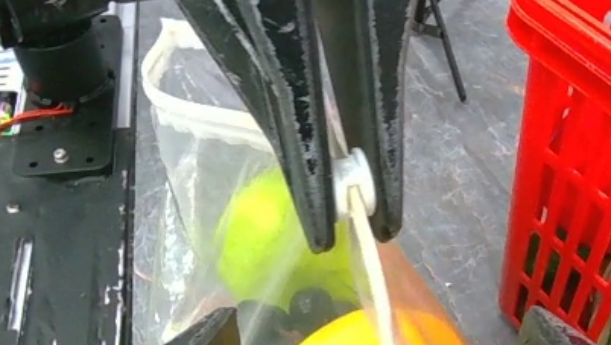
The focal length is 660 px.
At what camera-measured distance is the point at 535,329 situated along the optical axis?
124mm

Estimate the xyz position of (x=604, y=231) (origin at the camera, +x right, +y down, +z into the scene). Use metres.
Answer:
(0.137, 0.027, 0.286)

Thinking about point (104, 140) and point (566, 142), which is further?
point (104, 140)

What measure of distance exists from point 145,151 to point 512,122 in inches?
12.04

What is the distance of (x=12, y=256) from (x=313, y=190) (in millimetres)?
387

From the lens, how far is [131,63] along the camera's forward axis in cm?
61.7

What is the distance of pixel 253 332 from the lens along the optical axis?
0.205 m

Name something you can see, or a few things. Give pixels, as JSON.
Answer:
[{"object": "pear", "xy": [254, 236]}]

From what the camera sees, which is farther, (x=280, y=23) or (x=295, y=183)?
(x=295, y=183)

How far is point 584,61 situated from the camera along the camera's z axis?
236 millimetres

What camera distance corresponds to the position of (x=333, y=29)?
13.6cm

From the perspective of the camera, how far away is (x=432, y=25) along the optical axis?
606mm

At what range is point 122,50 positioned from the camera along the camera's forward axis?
62.7 cm

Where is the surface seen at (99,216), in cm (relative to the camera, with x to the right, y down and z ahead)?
(-14.6, 3.3, 49.4)

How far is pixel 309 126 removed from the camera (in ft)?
0.442

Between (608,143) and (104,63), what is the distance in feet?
1.404

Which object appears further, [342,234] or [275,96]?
[342,234]

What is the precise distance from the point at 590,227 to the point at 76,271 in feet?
1.093
